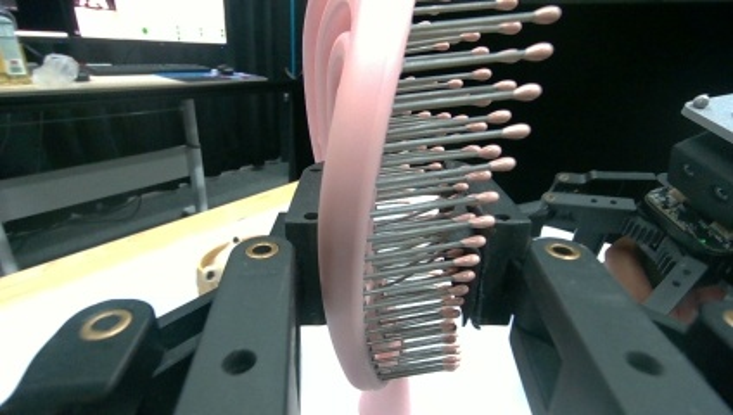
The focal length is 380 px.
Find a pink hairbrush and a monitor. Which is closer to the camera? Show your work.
Pink hairbrush: pixel (398, 263), depth: about 8.8 cm
Monitor: pixel (159, 21), depth: about 151.5 cm
Comparison: 8.8 < 151.5
Answer: pink hairbrush
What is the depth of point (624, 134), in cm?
99.2
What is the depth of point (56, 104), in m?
0.906
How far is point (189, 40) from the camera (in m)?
1.628
